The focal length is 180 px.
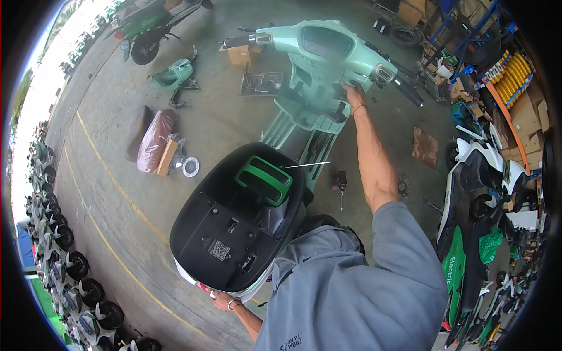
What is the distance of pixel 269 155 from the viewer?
66.6 centimetres

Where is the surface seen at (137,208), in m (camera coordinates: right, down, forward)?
(-1.459, 0.344, 1.378)

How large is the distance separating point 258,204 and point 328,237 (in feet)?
0.764

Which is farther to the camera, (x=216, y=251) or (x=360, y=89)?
(x=360, y=89)

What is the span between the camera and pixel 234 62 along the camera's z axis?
5.175 feet

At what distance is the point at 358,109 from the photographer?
468mm

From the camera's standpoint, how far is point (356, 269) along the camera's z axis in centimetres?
25.7

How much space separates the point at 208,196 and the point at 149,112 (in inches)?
69.23

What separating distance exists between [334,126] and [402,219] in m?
0.651

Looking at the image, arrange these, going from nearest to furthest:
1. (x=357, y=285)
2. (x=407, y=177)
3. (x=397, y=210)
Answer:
1. (x=357, y=285)
2. (x=397, y=210)
3. (x=407, y=177)

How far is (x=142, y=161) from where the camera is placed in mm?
1326

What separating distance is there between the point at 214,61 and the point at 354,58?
1.782 metres

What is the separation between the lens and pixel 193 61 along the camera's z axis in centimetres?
159.2

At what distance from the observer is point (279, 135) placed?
1087mm

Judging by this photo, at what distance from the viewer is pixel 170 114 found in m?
1.434

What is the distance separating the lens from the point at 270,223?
56.3cm

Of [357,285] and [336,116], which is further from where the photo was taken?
[336,116]

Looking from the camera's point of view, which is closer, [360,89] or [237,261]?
[237,261]

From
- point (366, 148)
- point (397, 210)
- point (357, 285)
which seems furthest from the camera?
point (366, 148)

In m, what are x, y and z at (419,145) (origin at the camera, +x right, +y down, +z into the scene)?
(1.428, -0.294, 1.448)

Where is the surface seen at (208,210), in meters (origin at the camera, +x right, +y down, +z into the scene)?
(-0.184, 0.093, 0.423)

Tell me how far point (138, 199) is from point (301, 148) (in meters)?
1.625

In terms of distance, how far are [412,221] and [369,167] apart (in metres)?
0.183
